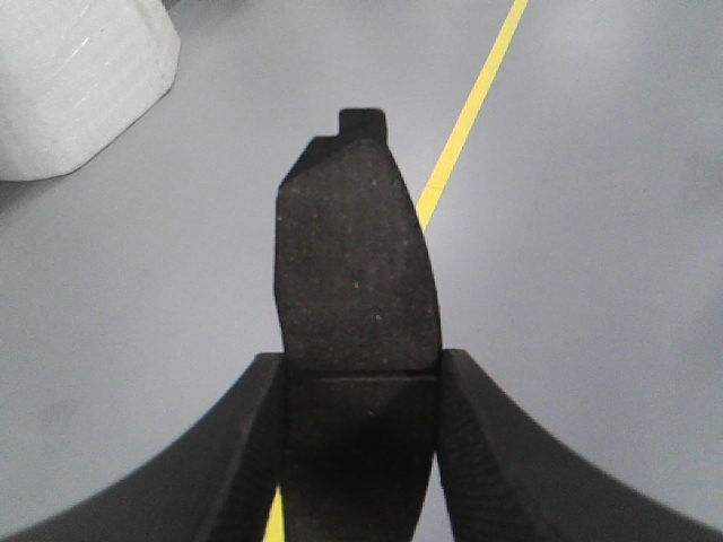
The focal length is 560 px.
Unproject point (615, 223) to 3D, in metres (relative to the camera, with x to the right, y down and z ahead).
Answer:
(0.650, -0.074, 1.432)

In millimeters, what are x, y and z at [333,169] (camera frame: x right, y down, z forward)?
(-5, -17, 114)

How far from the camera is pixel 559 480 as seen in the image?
0.072 m

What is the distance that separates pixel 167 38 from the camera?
225.6 cm

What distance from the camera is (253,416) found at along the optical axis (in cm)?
8.9

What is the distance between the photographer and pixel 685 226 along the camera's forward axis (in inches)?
55.06

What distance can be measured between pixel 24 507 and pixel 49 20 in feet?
4.288

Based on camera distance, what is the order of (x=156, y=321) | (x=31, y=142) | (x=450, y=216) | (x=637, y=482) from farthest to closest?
1. (x=31, y=142)
2. (x=450, y=216)
3. (x=156, y=321)
4. (x=637, y=482)

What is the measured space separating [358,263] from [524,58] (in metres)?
2.140

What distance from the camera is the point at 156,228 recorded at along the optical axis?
1.617m

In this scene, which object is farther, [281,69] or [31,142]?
[281,69]

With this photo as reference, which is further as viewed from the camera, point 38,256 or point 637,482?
point 38,256

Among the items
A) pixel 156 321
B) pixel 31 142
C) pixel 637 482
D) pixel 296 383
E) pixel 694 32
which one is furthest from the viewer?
pixel 694 32

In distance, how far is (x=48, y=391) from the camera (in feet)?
4.167

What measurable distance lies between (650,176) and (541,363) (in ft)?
2.284

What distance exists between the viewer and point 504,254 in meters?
1.405

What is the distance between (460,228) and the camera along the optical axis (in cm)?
148.4

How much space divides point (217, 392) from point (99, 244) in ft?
2.183

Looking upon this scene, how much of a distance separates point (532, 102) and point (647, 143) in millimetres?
386

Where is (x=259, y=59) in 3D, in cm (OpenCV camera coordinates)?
(-40.4, -77.9, 226.4)

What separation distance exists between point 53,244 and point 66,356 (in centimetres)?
43.5

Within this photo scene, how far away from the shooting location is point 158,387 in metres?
1.240

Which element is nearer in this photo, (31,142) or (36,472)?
(36,472)
